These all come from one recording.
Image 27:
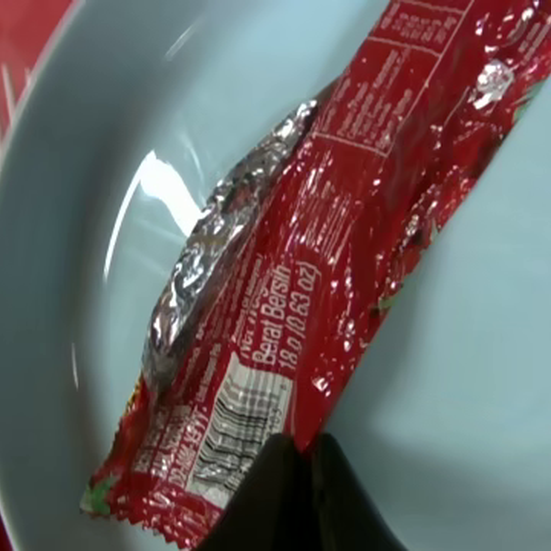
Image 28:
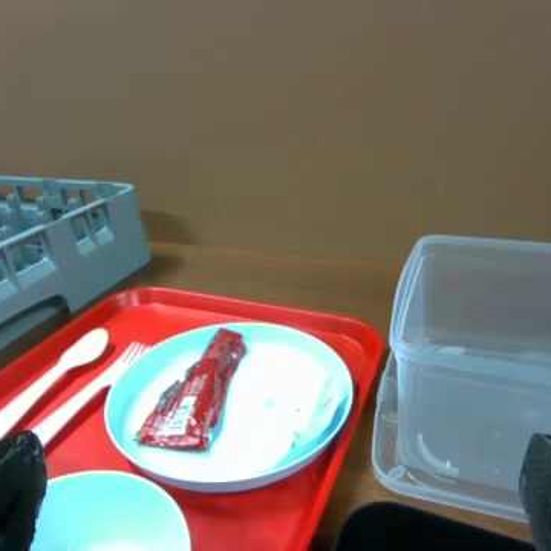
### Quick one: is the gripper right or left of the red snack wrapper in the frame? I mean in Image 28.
right

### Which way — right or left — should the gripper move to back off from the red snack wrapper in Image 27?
left

